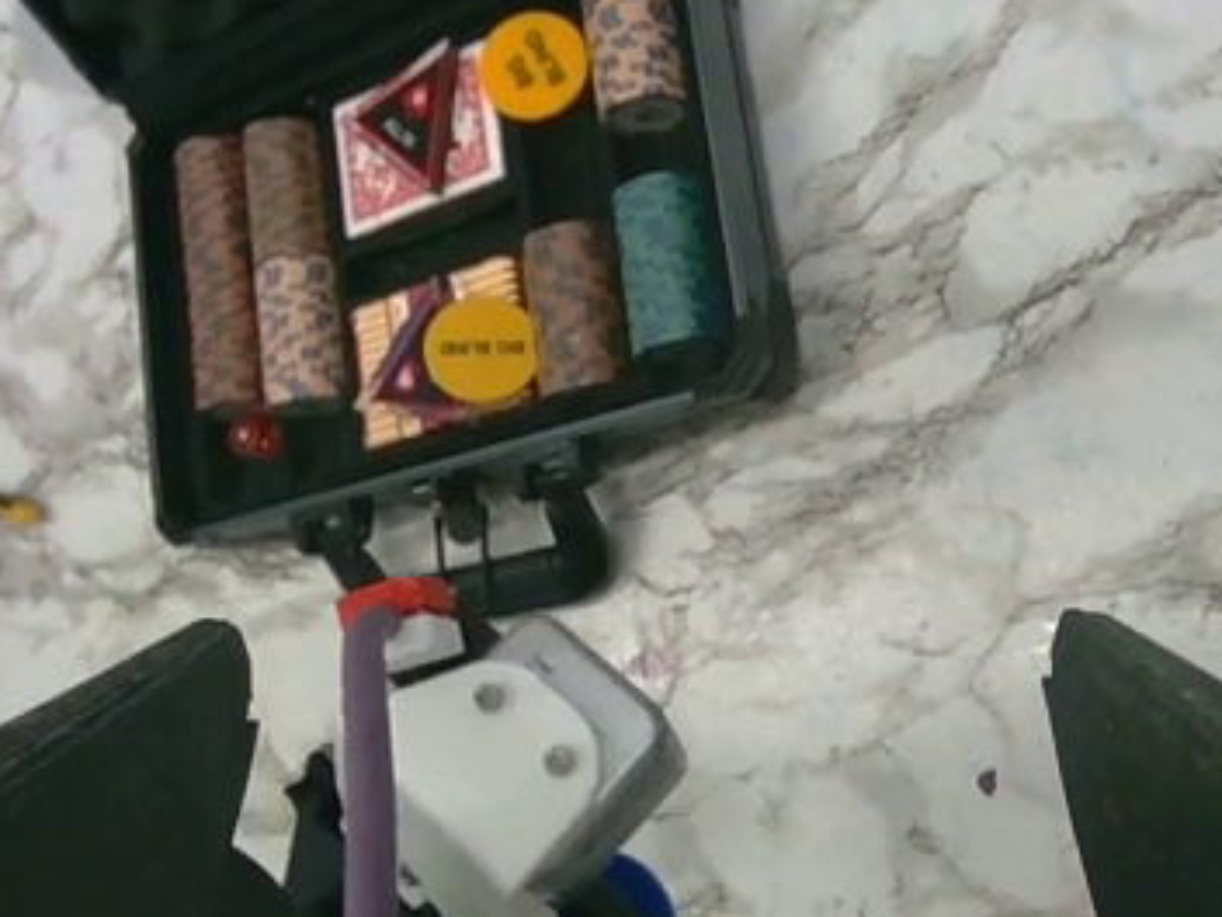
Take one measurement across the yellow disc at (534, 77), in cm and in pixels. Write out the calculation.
True span ≈ 4.8 cm
Endpoints: (534, 12), (534, 119)
Span in pixels = 119 − 12 = 107 px
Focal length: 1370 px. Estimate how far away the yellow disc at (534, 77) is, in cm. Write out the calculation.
Distance = focal length × true span ÷ span in pixels = 1370 × 4.8 ÷ 107 = 61.5 cm
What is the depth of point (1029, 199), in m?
0.503
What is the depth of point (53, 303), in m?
0.771
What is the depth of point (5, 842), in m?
0.095
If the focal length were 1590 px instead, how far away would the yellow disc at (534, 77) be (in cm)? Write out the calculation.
Distance = focal length × true span ÷ span in pixels = 1590 × 4.8 ÷ 107 = 71.3 cm
